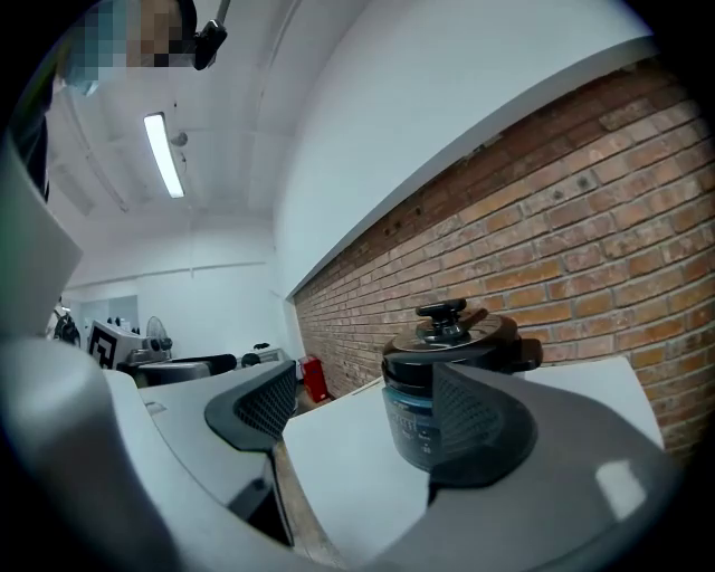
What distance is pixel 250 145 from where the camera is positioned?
1499 millimetres

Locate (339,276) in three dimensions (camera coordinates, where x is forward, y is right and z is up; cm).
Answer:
(125.0, -15.1, 4.8)

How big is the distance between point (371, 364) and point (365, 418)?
0.656m

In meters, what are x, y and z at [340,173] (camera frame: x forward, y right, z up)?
(0.822, -0.104, 0.594)

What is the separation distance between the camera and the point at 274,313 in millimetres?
2572

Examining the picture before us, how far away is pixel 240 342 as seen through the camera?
221.0 centimetres

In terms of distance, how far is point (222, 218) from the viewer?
2427 mm

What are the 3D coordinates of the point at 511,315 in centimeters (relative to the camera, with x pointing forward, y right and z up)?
(39.7, 45.0, -9.7)

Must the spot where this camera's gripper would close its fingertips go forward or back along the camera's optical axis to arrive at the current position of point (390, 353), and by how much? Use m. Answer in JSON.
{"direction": "forward", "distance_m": 0.162}

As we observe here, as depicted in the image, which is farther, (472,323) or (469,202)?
(469,202)

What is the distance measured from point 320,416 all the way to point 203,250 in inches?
123.92

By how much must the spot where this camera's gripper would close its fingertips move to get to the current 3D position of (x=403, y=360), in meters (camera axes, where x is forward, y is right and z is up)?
(0.119, 0.071, -0.058)

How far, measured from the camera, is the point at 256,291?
250.9 cm

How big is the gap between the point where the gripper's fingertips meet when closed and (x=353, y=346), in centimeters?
116.5

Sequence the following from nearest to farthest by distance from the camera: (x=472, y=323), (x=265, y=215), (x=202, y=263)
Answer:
(x=472, y=323) → (x=202, y=263) → (x=265, y=215)

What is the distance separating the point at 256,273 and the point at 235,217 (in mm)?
1154

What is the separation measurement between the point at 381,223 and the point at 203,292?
2864 mm

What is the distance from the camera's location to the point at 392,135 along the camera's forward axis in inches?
19.81

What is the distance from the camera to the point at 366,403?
1.524 feet

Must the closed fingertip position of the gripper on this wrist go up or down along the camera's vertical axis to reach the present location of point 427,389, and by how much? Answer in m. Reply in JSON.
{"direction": "down", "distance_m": 0.080}

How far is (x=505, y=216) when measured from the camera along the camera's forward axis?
380 millimetres

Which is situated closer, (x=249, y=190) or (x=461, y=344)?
(x=461, y=344)

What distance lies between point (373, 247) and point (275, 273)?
7.822 ft

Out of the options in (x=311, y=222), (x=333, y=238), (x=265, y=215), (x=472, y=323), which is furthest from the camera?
(x=265, y=215)

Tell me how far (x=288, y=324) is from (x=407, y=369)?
272.4 centimetres

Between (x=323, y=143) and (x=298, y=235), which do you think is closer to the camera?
(x=323, y=143)

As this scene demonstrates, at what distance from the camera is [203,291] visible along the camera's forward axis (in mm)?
2084
